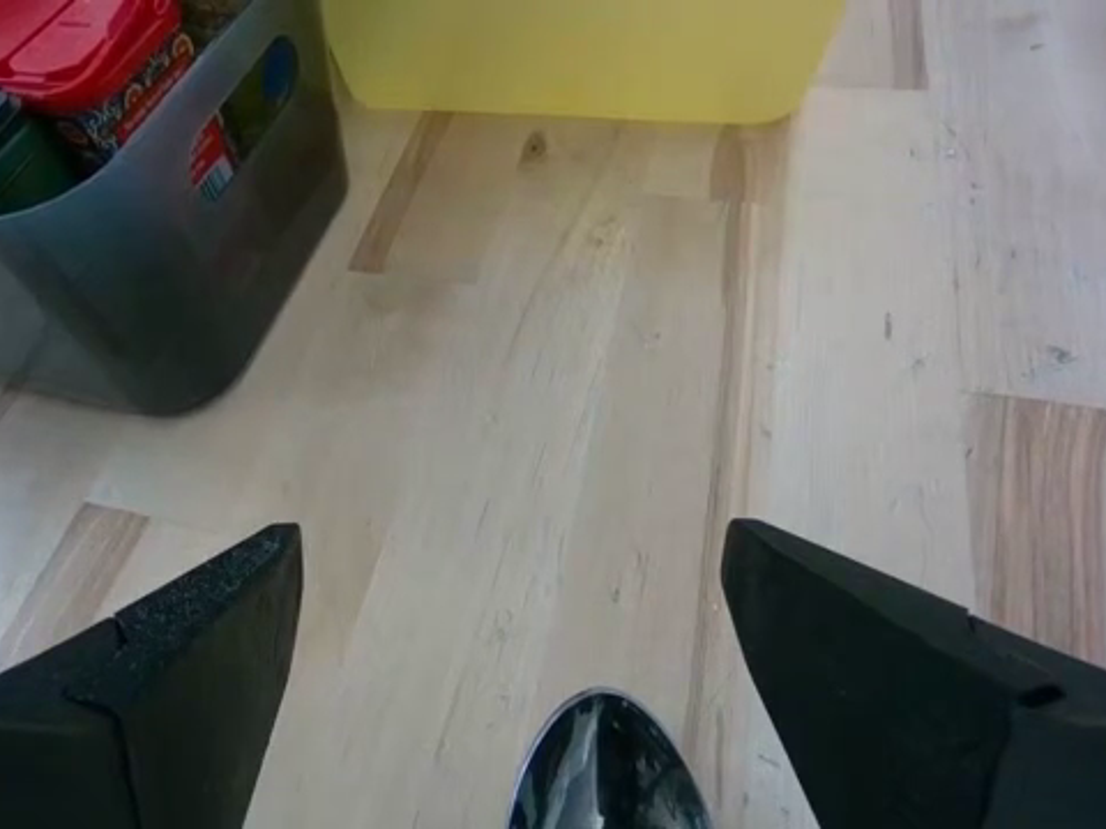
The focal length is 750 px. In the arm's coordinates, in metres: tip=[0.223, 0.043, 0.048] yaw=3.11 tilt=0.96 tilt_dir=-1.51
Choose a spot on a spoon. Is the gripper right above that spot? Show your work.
Spoon: pixel (600, 772)
Going straight down, the gripper lands at: (537, 676)
Gap right in the picture ≈ 0.011 m
Gap up in the picture ≈ -0.023 m
Picture right, in the arm's axes = (cos(yaw), sin(yaw)) = (cos(3.11), sin(3.11)) = (-1.000, 0.032)
Picture up, in the arm's axes = (-sin(yaw), cos(yaw)) = (-0.032, -1.000)
Move = gap right × picture right + gap up × picture up = 0.011 × (-1.000, 0.032) + (-0.023) × (-0.032, -1.000) = (-0.010, 0.023) m
Target = tip + move = (0.223, 0.043) + (-0.010, 0.023) = (0.213, 0.066) m
Length of the move = √((-0.010)² + 0.023²) = 0.025 m
Lined up (within 0.02 m)? 0.025 ≥ 0.02, so no
